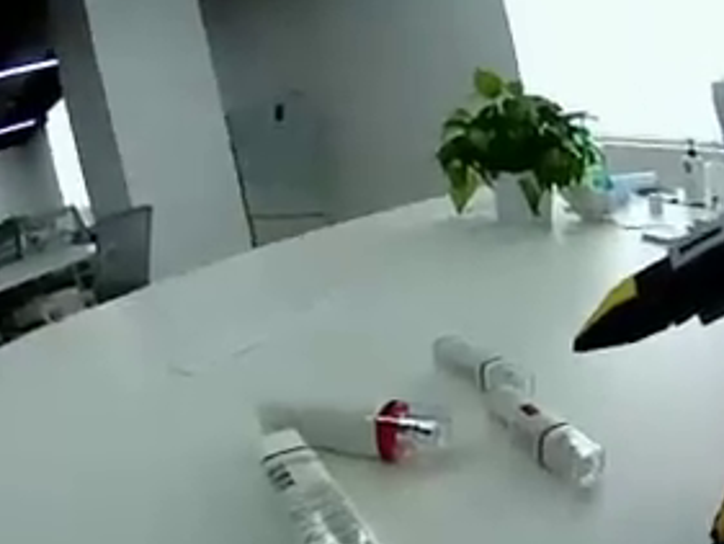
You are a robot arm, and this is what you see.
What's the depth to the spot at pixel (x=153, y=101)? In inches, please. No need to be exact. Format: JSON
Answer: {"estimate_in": 114}
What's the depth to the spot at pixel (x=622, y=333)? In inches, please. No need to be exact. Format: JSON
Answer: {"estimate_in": 10}
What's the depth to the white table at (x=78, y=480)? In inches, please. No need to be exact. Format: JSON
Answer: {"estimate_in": 16}
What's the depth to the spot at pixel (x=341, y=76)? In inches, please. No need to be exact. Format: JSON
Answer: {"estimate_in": 131}
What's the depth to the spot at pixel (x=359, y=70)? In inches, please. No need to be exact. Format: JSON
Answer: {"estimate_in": 127}
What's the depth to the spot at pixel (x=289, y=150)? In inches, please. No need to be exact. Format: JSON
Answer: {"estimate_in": 149}
